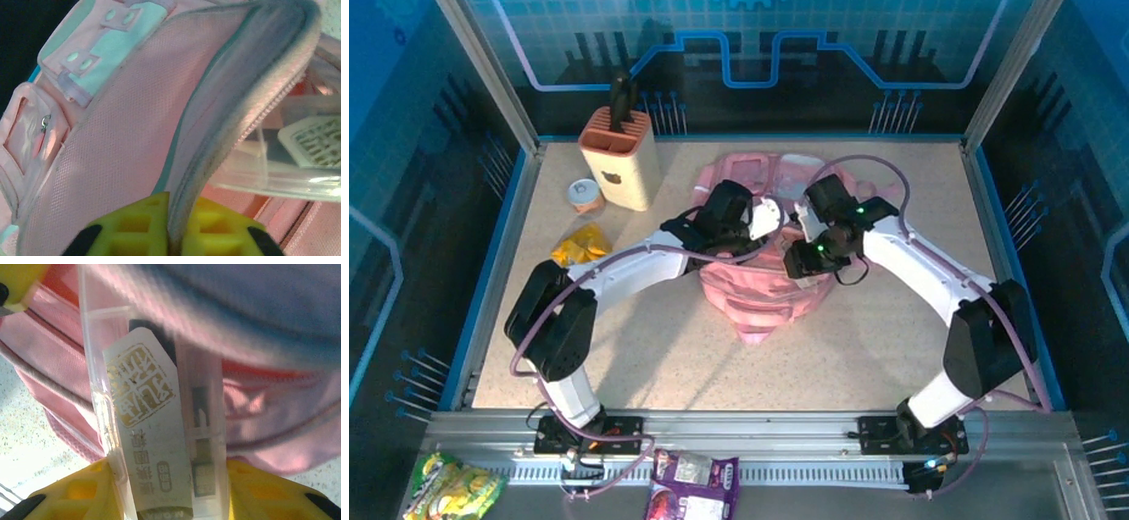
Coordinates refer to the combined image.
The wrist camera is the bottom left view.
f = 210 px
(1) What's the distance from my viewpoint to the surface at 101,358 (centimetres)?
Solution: I'd estimate 7.2 cm.
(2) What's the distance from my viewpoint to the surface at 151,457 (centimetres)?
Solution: That's 7.2 cm.
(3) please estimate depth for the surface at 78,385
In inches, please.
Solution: That's 4.4 in.
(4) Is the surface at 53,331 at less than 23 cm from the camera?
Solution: Yes.
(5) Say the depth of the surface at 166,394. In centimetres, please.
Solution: Roughly 6.9 cm.
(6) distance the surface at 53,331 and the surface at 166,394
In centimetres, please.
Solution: I get 8.2 cm.
